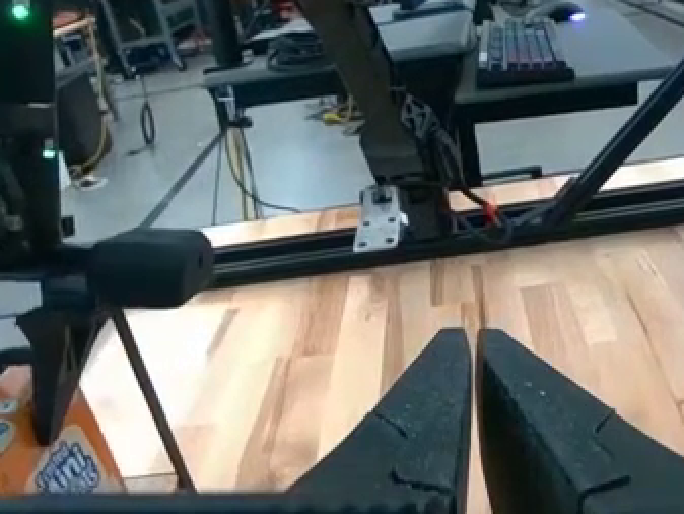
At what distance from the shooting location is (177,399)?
1.958ft

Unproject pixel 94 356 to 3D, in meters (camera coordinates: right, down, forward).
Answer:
(-0.247, 0.100, 0.692)

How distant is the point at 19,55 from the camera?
0.287m

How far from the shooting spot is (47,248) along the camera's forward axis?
0.304 m

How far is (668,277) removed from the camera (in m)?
0.590

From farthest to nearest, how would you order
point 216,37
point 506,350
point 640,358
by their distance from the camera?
point 216,37 → point 640,358 → point 506,350

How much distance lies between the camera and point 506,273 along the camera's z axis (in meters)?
0.660

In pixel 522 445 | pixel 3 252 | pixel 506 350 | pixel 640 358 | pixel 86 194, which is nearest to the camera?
pixel 522 445

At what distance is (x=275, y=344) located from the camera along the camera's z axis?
25.15 inches

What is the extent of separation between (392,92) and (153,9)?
5499 mm

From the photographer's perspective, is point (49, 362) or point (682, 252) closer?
point (49, 362)

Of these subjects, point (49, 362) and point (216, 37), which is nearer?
point (49, 362)

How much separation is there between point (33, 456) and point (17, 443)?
1.2 centimetres

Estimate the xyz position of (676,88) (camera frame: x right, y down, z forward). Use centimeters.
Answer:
(32.6, -16.4, 60.4)

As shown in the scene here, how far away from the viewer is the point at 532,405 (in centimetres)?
7.5

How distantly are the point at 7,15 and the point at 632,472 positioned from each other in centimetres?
30.0

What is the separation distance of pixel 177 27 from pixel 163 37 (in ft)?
0.536

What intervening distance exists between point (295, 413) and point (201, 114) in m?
4.669

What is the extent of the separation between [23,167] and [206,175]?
3.632m

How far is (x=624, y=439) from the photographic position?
2.58 inches

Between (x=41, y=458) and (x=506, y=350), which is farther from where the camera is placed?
(x=41, y=458)

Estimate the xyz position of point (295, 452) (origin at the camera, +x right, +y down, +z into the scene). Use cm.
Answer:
(-3.4, 14.6, 50.2)

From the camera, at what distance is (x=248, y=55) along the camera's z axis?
1220 millimetres
